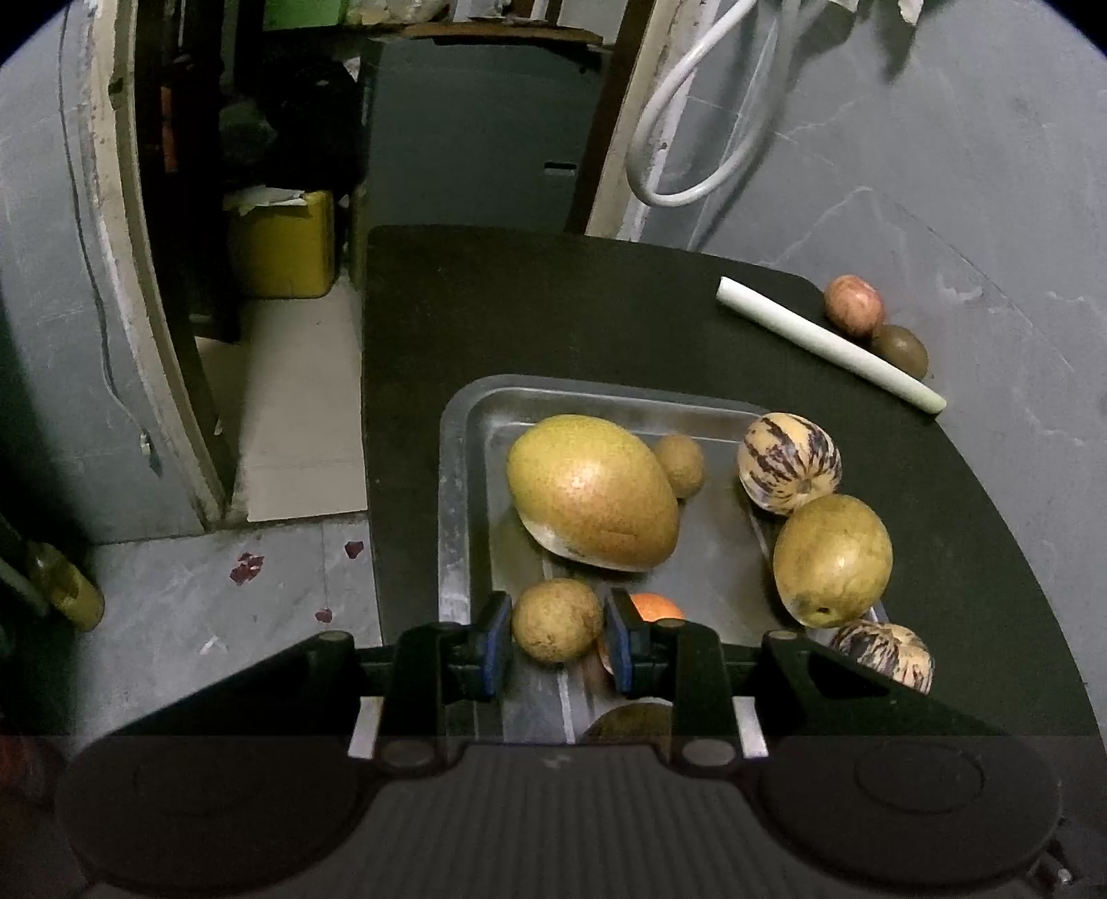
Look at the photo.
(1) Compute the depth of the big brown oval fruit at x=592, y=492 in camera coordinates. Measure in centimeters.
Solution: 17.7 centimeters.
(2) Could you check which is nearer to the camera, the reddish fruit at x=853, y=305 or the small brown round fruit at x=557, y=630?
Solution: The small brown round fruit.
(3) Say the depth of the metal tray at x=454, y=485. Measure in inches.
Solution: 8.2 inches.
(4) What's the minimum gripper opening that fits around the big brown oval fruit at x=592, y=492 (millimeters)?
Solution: 67 millimeters.
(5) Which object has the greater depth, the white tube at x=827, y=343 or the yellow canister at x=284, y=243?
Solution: The yellow canister.
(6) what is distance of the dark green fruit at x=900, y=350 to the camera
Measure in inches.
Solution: 15.2 inches.
